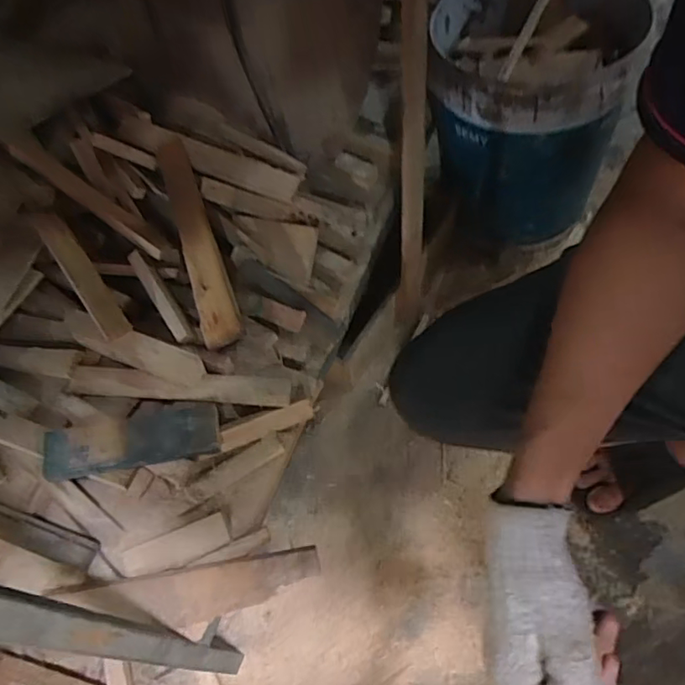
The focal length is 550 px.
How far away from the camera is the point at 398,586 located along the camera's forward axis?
2.268 ft

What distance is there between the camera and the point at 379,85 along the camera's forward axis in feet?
2.78

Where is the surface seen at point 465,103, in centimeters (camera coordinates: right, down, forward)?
(15.5, -30.2, 69.8)

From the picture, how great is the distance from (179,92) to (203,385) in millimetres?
448

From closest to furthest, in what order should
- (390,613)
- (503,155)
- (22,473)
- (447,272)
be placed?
(22,473) < (390,613) < (503,155) < (447,272)

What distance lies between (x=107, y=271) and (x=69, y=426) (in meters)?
0.20

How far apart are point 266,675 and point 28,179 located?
66.4 cm

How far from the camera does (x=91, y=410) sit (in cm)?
60.3

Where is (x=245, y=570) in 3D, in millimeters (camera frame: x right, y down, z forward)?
(-93, 219, 532)

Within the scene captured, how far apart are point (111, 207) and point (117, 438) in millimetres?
287

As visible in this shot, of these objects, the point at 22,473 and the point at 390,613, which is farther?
the point at 390,613

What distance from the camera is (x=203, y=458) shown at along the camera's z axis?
584mm

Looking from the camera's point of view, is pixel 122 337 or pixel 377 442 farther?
pixel 377 442

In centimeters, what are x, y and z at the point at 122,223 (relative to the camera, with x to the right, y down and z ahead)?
(-26.1, -14.1, 65.7)

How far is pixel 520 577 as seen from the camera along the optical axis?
0.34 metres

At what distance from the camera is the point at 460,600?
26.68 inches

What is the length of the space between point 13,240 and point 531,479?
57.4cm

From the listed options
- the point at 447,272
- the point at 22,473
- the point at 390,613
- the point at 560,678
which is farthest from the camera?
the point at 447,272

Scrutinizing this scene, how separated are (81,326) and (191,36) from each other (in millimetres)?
429

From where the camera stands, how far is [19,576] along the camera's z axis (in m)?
0.56

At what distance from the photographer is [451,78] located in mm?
697

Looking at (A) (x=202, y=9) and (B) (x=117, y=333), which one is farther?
(A) (x=202, y=9)

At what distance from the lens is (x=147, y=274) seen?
65.7cm
